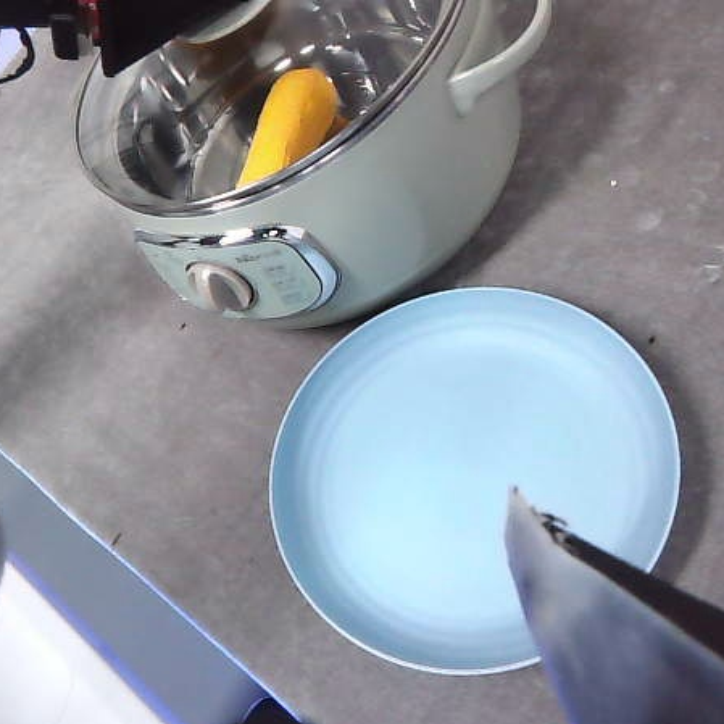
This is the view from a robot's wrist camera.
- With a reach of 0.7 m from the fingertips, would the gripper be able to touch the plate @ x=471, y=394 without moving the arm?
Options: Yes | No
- Yes
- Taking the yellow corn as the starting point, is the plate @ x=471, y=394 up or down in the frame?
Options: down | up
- down
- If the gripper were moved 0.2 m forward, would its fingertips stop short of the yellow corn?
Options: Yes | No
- Yes
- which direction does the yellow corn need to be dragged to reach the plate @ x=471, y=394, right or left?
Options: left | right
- right
